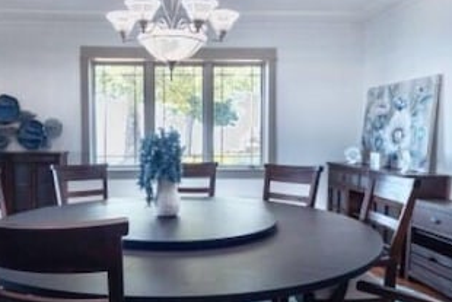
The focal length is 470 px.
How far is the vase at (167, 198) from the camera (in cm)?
245.9
